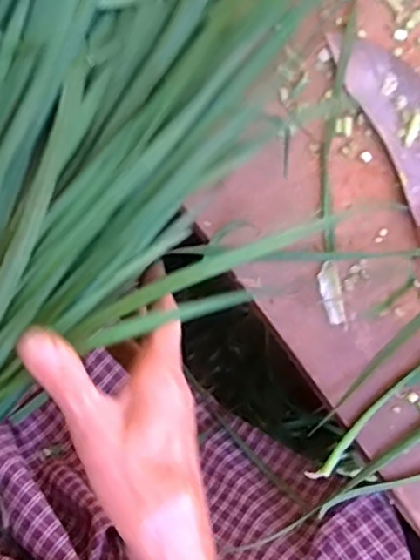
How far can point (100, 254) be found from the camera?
0.307m

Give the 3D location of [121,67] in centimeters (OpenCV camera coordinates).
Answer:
(-4.3, -9.9, 28.9)

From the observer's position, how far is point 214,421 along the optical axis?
52.6 centimetres

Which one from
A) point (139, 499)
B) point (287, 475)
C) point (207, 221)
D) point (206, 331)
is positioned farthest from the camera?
point (206, 331)

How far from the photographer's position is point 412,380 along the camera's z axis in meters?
0.400

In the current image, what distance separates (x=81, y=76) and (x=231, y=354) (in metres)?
0.521

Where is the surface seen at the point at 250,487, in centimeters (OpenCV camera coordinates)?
(3.2, 16.9, 46.7)

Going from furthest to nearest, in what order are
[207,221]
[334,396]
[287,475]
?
[287,475], [207,221], [334,396]

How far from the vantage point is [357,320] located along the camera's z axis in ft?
1.363

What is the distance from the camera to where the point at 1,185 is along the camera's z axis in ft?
0.942

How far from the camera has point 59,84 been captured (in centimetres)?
28.5

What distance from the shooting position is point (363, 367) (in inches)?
15.87

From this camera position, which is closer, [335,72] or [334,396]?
[334,396]

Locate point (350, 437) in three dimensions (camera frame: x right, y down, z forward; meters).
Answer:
(0.090, 0.103, 0.383)

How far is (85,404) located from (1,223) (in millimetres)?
102

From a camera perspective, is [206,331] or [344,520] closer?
[344,520]

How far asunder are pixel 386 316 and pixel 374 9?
0.260 meters

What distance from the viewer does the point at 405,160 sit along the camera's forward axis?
1.486ft

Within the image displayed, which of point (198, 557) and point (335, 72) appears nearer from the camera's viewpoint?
point (198, 557)

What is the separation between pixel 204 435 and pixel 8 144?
31.7 cm

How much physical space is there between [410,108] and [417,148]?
35mm

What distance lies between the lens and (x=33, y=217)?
0.915 ft

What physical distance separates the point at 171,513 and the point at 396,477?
0.182m
